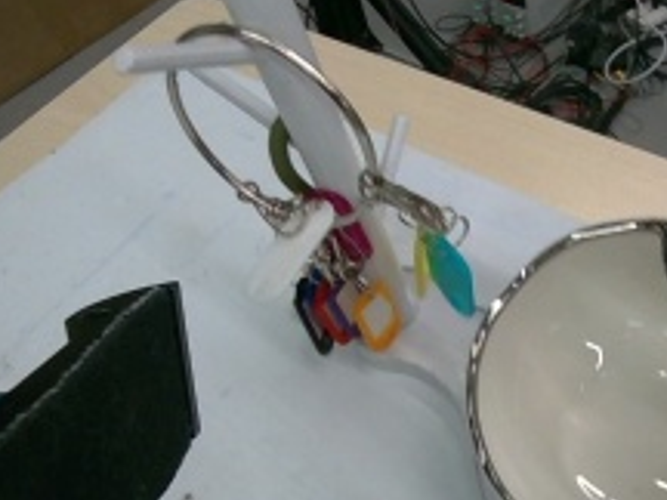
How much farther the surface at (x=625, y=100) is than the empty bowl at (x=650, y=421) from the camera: 100.0 cm.
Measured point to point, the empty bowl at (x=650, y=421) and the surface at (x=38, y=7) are 188.6 cm apart.
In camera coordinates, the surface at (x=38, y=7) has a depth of 181.4 cm.
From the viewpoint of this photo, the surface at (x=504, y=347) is 25.7 cm away.
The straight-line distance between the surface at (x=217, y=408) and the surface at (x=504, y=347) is 17.8 cm.
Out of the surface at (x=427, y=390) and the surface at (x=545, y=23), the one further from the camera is the surface at (x=545, y=23).
